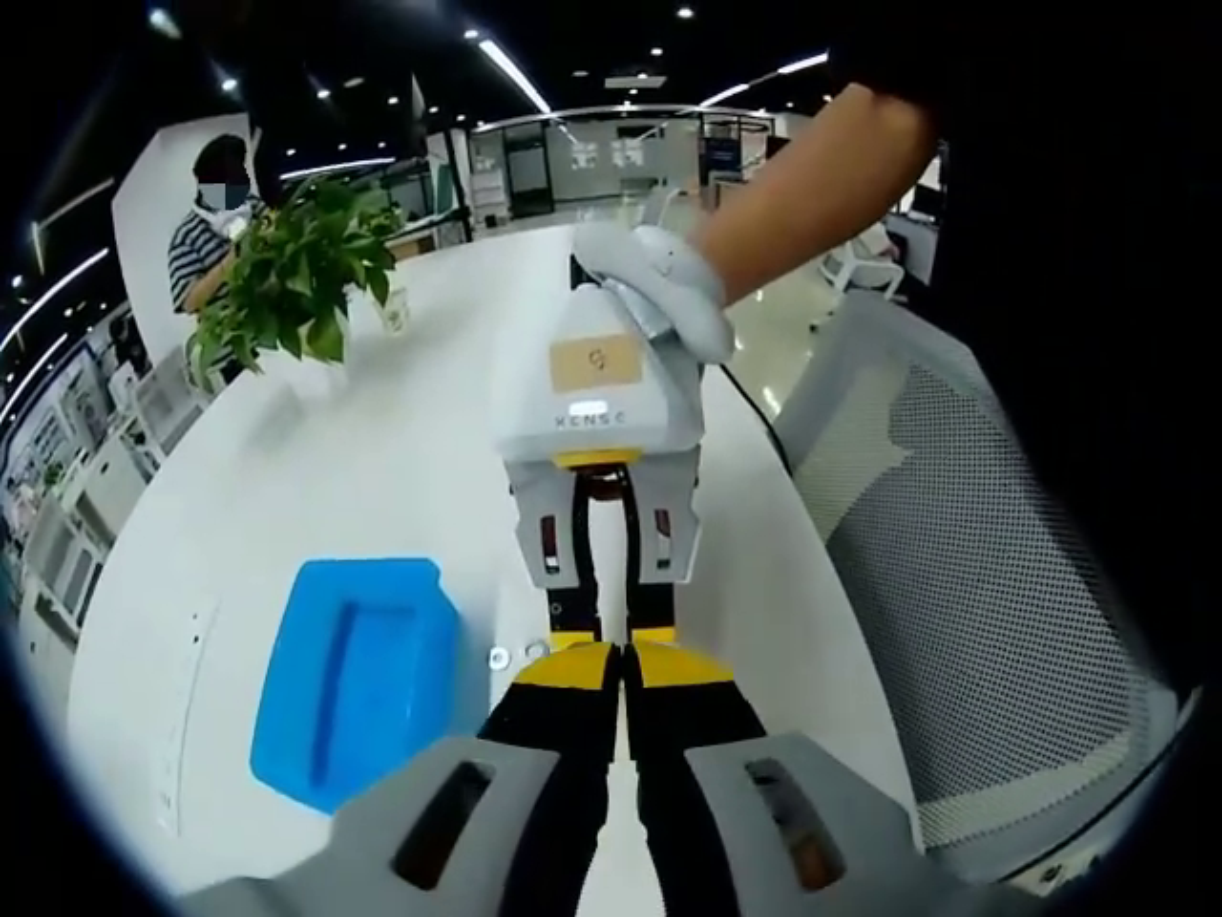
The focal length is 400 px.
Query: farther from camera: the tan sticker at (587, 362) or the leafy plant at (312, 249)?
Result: leafy plant
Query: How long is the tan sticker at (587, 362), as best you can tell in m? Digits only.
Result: 0.025
